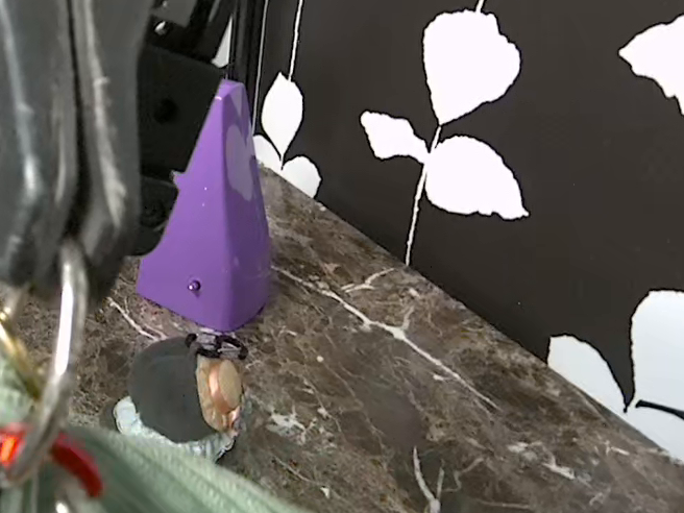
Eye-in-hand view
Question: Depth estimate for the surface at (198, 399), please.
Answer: Roughly 16.9 inches.

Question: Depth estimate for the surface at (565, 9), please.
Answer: Roughly 24.7 inches.

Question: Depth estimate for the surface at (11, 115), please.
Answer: Roughly 3.2 inches.

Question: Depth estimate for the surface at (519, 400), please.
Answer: Roughly 25.5 inches.

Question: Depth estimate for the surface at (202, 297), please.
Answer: Roughly 24.7 inches.

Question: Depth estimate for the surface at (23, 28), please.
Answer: Roughly 3.5 inches.

